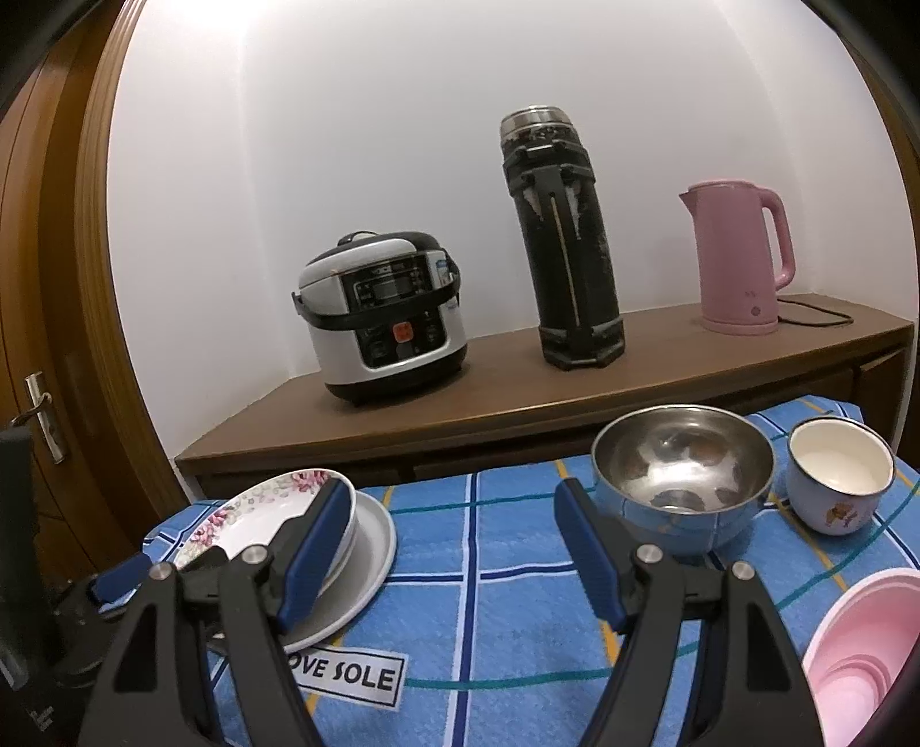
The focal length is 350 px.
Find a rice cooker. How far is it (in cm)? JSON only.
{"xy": [378, 301], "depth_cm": 38.8}
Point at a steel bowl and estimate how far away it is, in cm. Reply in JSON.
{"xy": [688, 473], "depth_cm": 20.3}
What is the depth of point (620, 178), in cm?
56.7
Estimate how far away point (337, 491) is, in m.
0.10
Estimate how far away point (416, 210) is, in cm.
64.4
